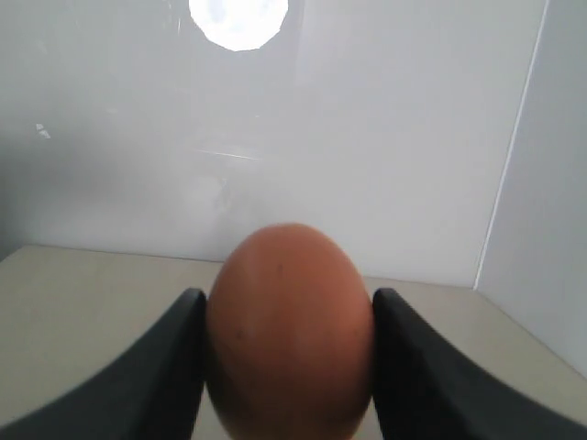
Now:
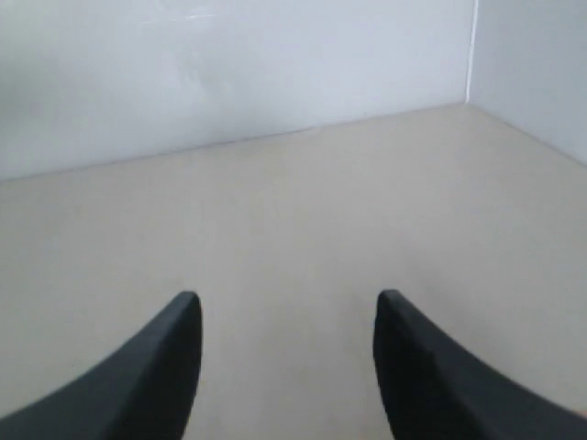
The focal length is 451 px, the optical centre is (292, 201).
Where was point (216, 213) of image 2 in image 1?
hidden
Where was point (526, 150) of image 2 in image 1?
[522, 342]
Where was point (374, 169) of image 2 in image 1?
hidden
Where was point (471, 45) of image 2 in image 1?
[484, 242]
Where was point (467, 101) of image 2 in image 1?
[475, 288]
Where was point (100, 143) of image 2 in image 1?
[161, 239]
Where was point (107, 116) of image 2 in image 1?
[176, 220]
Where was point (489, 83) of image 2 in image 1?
[495, 277]
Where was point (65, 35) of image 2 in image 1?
[170, 153]
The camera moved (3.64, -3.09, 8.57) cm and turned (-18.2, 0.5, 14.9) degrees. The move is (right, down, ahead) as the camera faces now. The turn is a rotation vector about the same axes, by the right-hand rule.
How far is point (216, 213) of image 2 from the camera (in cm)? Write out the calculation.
Same point in image 1: hidden, so can't triangulate
Depth ~ 45.0 cm
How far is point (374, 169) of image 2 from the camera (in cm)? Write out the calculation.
Same point in image 1: hidden, so can't triangulate
Depth ~ 49.9 cm
